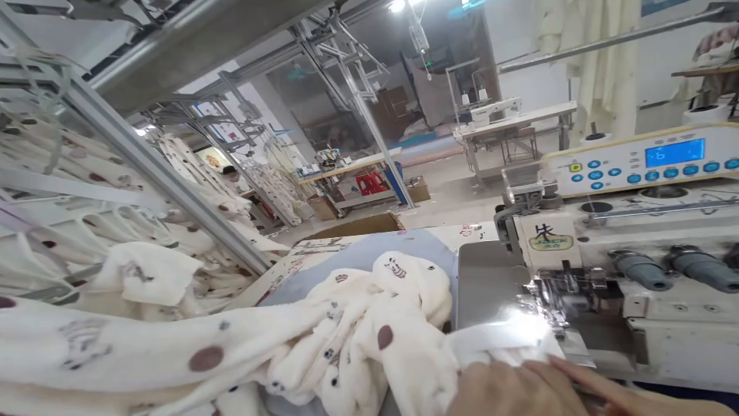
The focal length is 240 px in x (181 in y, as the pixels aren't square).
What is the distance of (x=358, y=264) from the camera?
0.621 meters

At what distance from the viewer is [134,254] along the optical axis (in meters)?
0.364

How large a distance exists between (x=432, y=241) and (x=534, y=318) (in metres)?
0.381

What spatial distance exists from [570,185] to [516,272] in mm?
136

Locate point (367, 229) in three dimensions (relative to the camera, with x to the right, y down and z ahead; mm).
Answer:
(-6, 144, 1206)

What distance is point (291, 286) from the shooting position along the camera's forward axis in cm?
65.1

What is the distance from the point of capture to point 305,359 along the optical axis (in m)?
0.307

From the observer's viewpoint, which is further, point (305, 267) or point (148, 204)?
point (305, 267)

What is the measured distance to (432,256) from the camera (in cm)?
53.8

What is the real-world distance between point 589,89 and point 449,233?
2.664 feet

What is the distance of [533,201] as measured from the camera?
7.68 inches

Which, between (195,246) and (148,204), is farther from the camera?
(195,246)

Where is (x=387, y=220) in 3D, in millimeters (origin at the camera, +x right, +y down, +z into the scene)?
(96, 87, 1268)

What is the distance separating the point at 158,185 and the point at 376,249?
597 millimetres

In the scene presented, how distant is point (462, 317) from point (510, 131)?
8.263 ft

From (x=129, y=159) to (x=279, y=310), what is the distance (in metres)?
0.612

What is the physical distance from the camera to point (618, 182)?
22.4cm

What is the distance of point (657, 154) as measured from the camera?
0.203 m

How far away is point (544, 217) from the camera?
202mm

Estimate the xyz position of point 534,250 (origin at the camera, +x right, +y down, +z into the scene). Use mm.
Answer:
(152, 52, 211)
